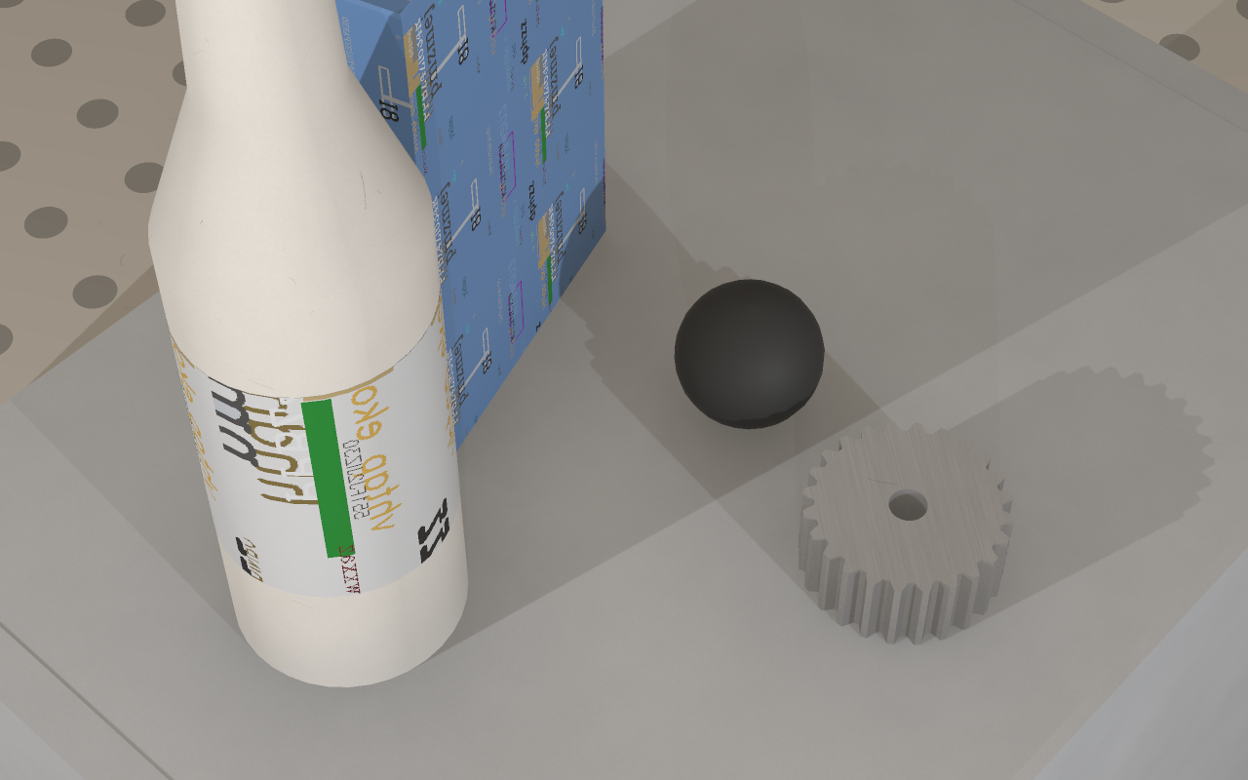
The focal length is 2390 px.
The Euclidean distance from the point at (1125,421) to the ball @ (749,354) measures 11 centimeters.
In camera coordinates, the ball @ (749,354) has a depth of 61 centimeters.
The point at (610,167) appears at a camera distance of 71 centimeters.
